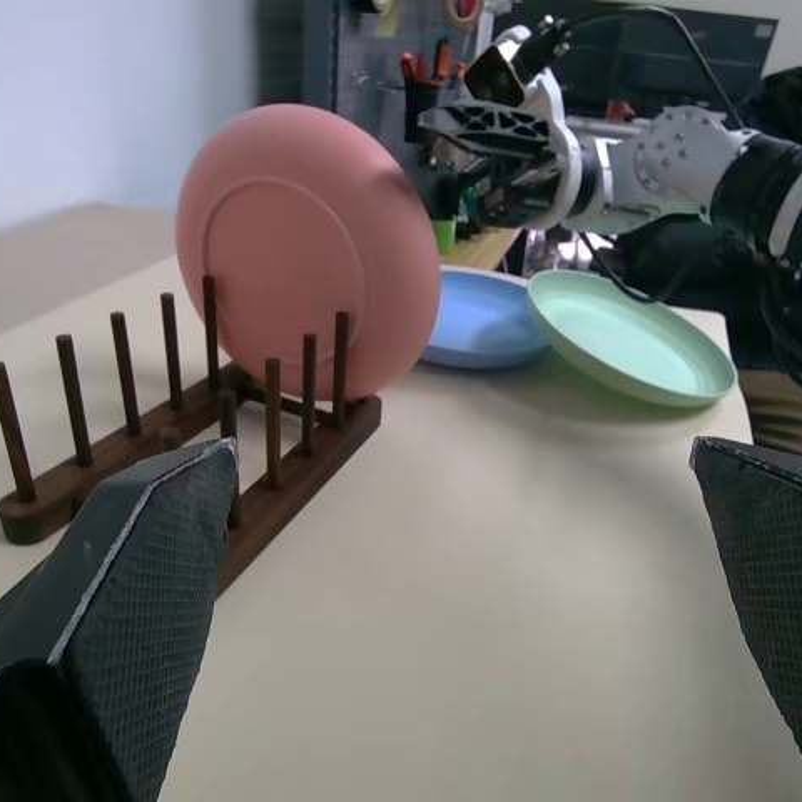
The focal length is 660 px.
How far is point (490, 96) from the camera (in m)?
0.474
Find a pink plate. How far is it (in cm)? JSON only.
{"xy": [306, 221], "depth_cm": 38.4}
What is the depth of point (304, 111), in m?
0.377
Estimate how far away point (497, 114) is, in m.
0.399
